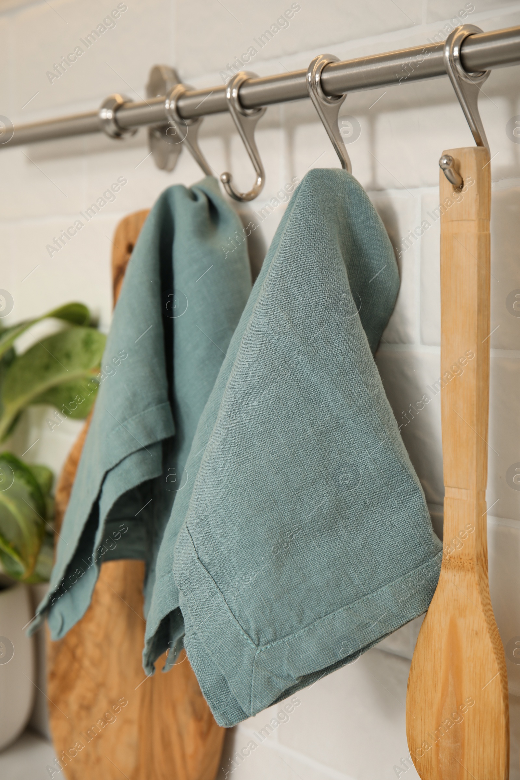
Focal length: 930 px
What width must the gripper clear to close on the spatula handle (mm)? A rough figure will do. 21 mm
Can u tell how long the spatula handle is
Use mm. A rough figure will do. 185 mm
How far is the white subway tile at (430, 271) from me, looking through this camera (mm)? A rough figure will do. 476 mm
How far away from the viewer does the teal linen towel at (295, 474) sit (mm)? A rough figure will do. 430 mm
